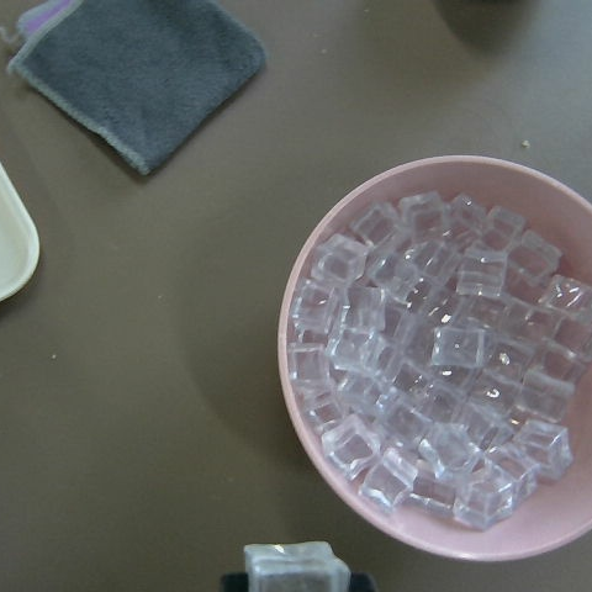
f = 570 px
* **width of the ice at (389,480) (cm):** 2.2
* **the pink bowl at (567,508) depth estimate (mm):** 277
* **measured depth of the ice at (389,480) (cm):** 29.4
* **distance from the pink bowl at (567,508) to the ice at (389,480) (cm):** 8.5
